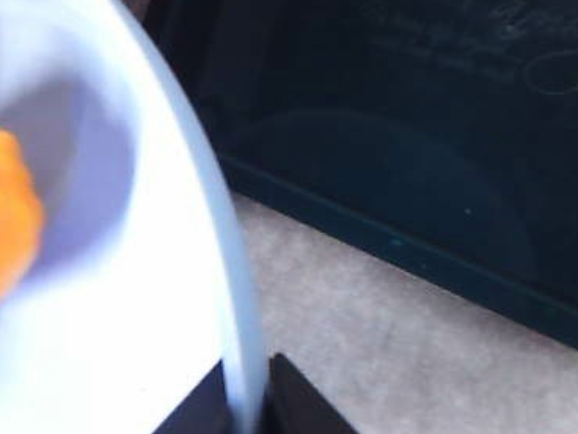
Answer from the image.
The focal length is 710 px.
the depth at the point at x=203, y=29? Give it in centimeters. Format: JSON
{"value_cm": 26.7}
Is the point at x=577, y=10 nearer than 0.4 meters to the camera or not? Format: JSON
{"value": true}
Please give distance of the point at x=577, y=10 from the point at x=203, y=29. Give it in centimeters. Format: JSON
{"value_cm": 12.9}
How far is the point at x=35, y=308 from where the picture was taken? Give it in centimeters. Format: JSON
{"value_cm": 16.2}
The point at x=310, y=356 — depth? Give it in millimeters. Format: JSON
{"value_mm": 244}
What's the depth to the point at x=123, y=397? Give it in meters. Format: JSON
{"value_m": 0.148}
